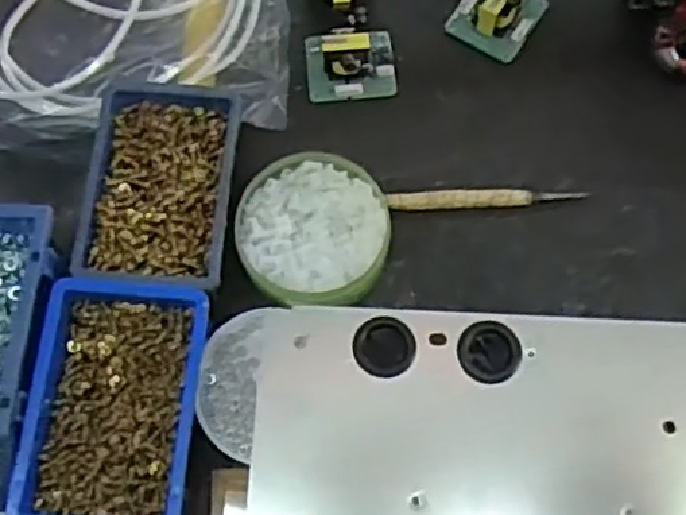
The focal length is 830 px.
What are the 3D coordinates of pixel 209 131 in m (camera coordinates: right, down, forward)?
(-0.090, -0.085, 0.558)

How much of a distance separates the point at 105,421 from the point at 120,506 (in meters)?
0.05

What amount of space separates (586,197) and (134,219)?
0.31 meters

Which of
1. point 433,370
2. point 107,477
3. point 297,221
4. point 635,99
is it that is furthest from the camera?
point 635,99

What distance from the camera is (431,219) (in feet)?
1.91

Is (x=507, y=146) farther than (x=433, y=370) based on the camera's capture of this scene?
Yes

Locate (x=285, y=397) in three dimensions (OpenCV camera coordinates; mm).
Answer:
(-28, 66, 396)

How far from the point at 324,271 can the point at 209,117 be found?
5.22 inches

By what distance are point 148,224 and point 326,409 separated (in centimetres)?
20.6

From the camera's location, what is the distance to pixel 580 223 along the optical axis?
57.7 cm

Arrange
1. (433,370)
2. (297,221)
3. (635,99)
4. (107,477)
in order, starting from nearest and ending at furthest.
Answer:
1. (433,370)
2. (107,477)
3. (297,221)
4. (635,99)

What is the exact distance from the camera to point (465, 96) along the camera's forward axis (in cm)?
61.5

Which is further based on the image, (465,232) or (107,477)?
(465,232)

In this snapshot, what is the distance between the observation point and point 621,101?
613mm

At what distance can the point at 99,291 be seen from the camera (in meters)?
0.51

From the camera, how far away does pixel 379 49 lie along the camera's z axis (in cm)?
60.9

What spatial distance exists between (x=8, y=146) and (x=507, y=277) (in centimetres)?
37.3

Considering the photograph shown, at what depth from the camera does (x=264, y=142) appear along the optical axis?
1.970ft

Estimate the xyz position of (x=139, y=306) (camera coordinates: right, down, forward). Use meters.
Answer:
(-0.128, 0.031, 0.519)

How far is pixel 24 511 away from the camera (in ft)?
1.53

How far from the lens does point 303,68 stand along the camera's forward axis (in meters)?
0.62

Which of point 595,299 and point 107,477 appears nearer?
point 107,477

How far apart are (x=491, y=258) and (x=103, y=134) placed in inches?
10.84
